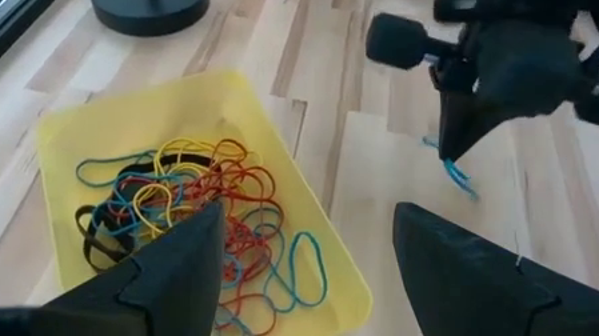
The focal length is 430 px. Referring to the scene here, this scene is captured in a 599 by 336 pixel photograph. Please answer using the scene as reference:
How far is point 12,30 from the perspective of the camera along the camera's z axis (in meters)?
0.484

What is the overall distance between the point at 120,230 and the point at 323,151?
0.205 m

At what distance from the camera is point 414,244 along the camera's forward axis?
0.097 meters

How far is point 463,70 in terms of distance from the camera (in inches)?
12.32

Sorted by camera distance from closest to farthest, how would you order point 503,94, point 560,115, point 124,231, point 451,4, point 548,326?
point 548,326 → point 503,94 → point 451,4 → point 124,231 → point 560,115

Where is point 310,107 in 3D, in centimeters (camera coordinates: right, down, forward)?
(1.1, -6.6, 47.1)

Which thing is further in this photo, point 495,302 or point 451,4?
point 451,4

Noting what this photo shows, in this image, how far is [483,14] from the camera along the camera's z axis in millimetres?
296

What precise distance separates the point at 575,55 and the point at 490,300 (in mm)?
242

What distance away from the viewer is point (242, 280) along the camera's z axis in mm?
347

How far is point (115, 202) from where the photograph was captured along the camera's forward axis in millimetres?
352

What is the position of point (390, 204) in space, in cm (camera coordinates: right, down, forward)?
(8.3, 3.3, 41.0)

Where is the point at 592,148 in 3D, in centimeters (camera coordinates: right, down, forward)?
(30.9, -2.1, 47.4)

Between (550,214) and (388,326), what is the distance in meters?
0.198

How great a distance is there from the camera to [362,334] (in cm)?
34.0

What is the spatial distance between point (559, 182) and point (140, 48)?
0.478m

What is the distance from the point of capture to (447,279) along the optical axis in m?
0.084

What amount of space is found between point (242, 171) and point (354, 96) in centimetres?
17.0

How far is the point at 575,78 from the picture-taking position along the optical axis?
0.825 feet

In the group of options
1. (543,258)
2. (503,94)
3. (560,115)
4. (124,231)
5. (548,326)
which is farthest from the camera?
(560,115)

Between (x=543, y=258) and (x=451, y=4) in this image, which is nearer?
(x=451, y=4)

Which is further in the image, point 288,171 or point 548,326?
point 288,171

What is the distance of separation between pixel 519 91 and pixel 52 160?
372 mm
